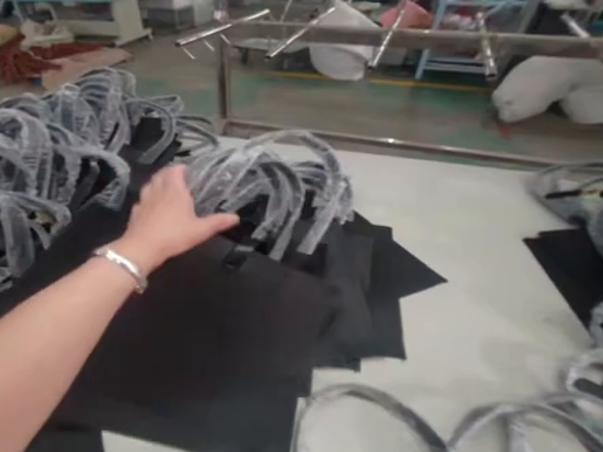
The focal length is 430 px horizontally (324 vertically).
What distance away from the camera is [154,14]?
4553 mm

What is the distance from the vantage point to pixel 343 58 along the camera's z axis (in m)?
3.488

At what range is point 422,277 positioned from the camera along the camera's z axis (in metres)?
0.756

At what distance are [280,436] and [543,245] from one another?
0.620 m

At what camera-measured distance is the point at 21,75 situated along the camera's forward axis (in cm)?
326.9

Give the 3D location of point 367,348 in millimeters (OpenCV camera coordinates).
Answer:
(81, 217, 632)

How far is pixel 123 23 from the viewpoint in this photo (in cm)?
402.7

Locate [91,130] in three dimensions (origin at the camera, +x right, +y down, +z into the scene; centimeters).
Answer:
(-40.2, -24.2, 74.9)

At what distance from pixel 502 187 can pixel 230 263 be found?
0.691 m

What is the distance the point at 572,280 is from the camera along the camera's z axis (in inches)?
31.39

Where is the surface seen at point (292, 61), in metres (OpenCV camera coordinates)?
(-0.093, -2.022, 3.844)

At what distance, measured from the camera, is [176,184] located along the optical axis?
16.67 inches

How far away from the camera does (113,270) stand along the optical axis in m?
0.321

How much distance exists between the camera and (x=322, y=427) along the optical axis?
1.748ft

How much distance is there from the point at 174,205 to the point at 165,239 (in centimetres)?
5.5
